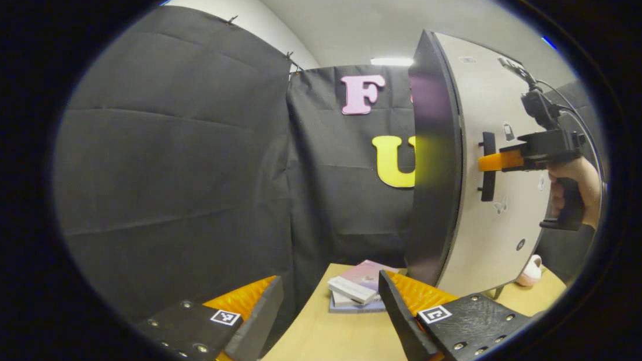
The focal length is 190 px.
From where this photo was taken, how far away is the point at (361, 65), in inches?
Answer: 43.4 in
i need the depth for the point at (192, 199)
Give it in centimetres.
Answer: 57.2 cm
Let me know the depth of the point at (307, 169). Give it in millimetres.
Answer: 1072 mm
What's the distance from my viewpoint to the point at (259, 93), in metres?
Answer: 0.908 m
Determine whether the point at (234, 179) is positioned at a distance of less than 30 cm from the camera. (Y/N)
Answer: N
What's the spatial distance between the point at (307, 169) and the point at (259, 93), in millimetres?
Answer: 581 mm
